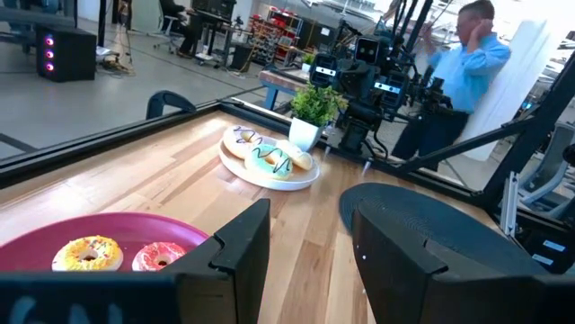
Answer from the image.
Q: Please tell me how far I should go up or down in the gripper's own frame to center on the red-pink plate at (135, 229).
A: Down 109 mm.
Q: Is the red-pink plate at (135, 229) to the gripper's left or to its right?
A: Left.
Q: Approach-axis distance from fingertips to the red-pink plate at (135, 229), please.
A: Around 159 mm.
